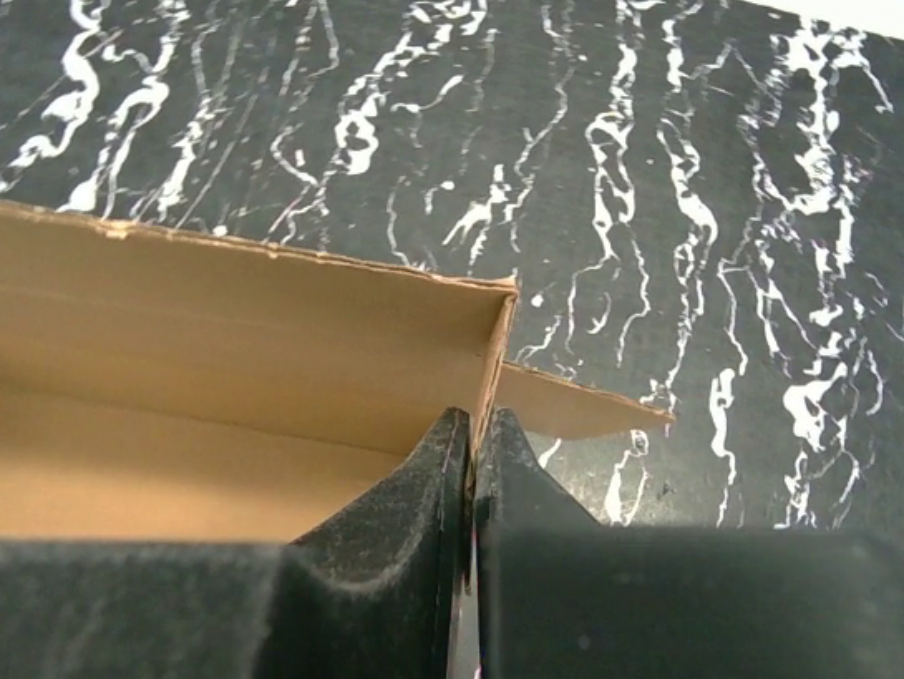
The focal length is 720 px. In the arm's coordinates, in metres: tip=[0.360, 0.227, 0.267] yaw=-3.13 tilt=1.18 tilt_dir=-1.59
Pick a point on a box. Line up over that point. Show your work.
Box: pixel (140, 382)
Where the gripper would land: (453, 514)
Gap right in the image: about -0.144 m
Gap up in the image: about 0.053 m
Image right, in the arm's axes = (cos(yaw), sin(yaw)) = (cos(-3.13), sin(-3.13)) = (-1.000, -0.012)
Image up, in the arm's axes = (-sin(yaw), cos(yaw)) = (0.012, -1.000)
Move = gap right * image right + gap up * image up = -0.144 * (-1.000, -0.012) + 0.053 * (0.012, -1.000) = (0.145, -0.051) m
New position = tip + move = (0.360, 0.227) + (0.145, -0.051) = (0.505, 0.176) m
Distance to move = sqrt(0.145^2 + (-0.051)^2) = 0.154 m
Lined up before moving (within 0.02 m)? 0.154 >= 0.02, so no
